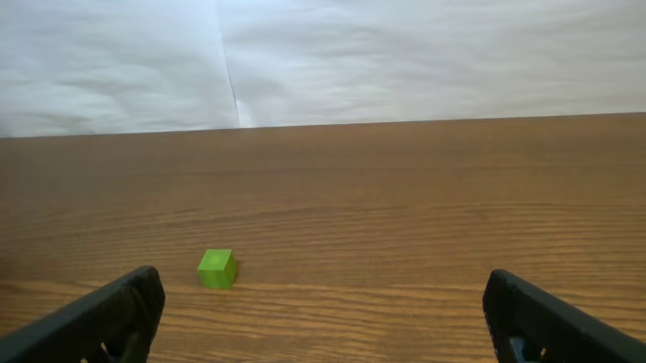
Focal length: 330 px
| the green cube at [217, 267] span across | 3.7 cm |
